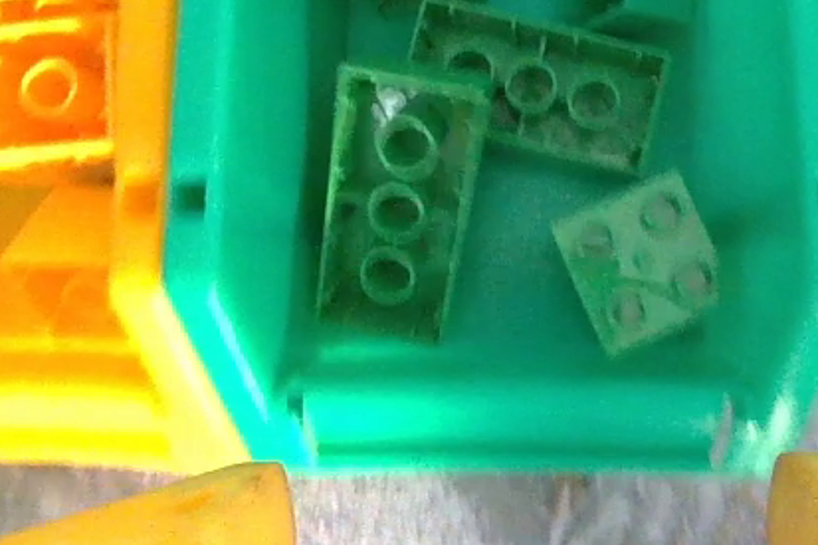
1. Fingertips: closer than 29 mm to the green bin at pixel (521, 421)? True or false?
false
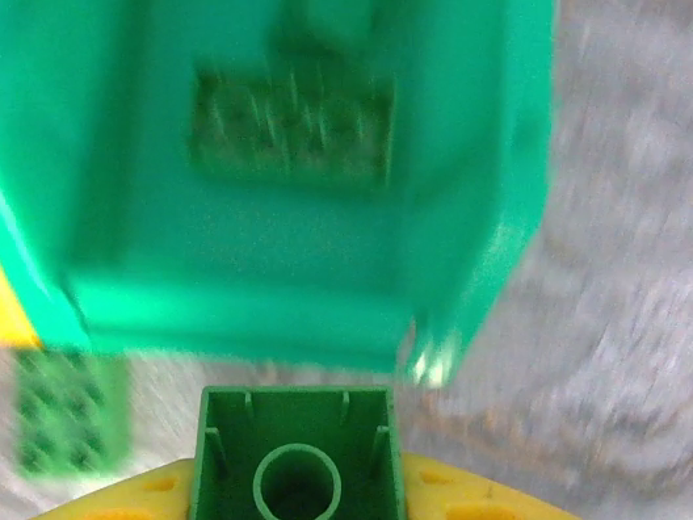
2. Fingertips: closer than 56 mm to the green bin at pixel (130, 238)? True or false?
false
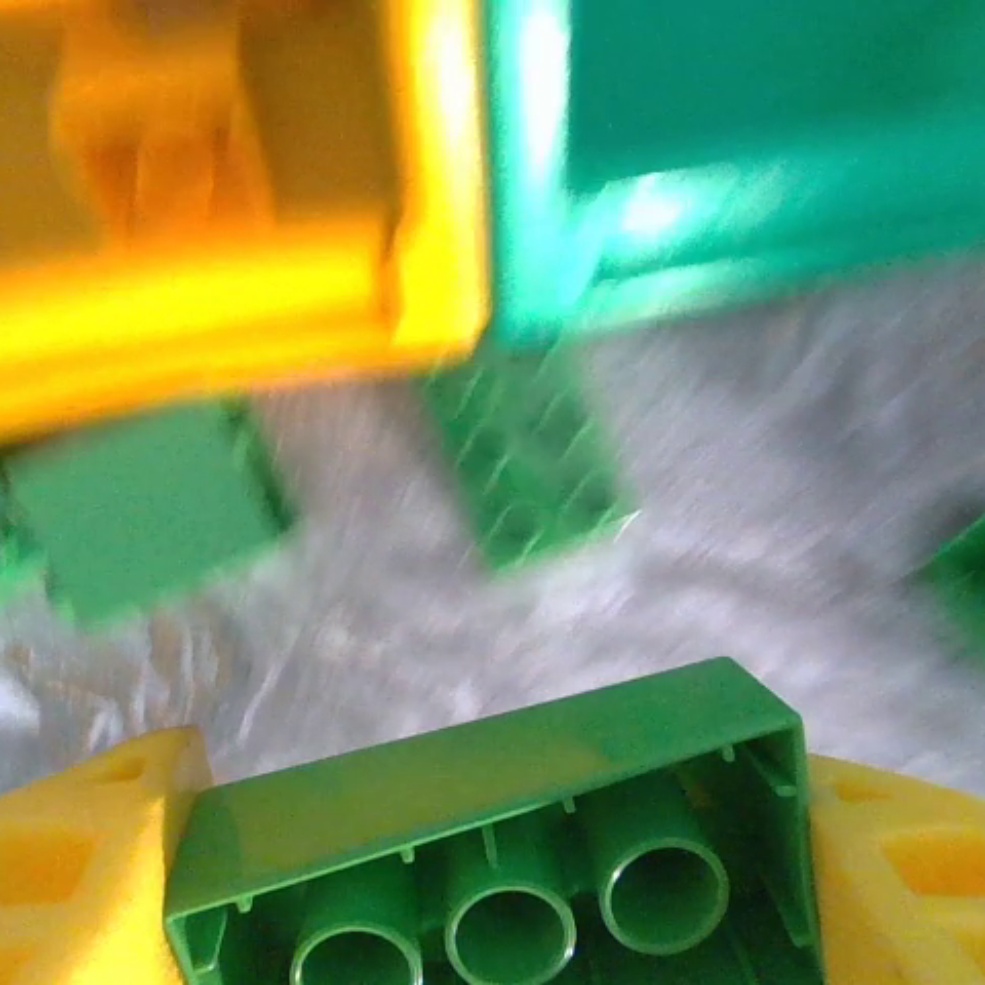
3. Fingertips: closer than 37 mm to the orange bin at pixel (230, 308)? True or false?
false
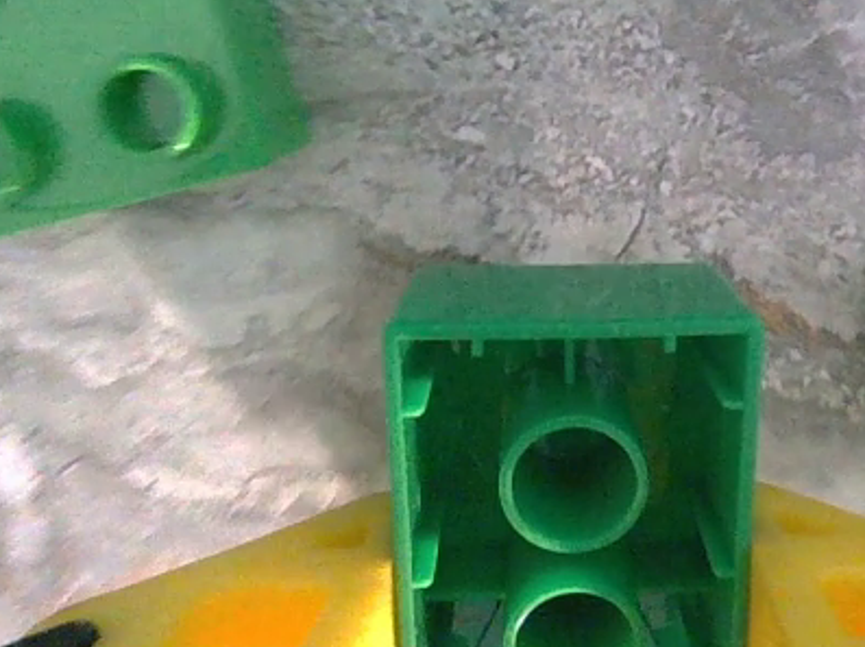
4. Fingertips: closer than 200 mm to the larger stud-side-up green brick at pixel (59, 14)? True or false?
true
